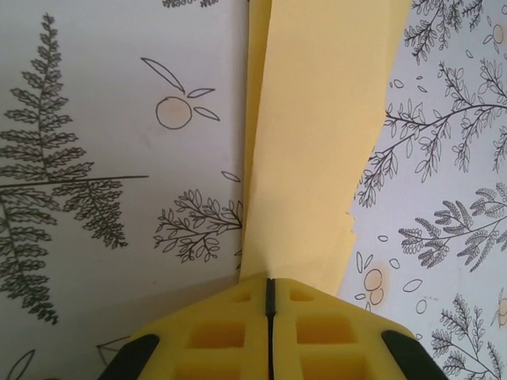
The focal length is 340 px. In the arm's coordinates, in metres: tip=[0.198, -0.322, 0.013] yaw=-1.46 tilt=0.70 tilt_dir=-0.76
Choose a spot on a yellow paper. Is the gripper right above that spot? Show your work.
Yellow paper: pixel (340, 10)
Going straight down, the gripper lands at: (264, 291)
Offset right in the picture ≈ 0.024 m
Offset up in the picture ≈ 0.083 m
Picture right, in the arm's axes = (cos(yaw), sin(yaw)) = (cos(-1.46), sin(-1.46)) = (0.111, -0.994)
Picture up, in the arm's axes = (-sin(yaw), cos(yaw)) = (0.994, 0.111)
Move = offset right * picture right + offset up * picture up = 0.024 * (0.111, -0.994) + 0.083 * (0.994, 0.111) = (0.085, -0.015) m
Target = tip + move = (0.198, -0.322) + (0.085, -0.015) = (0.283, -0.337) m
Distance to move = sqrt(0.085^2 + (-0.015)^2) = 0.086 m
Lined up (within 0.02 m)? 0.086 >= 0.02, so no
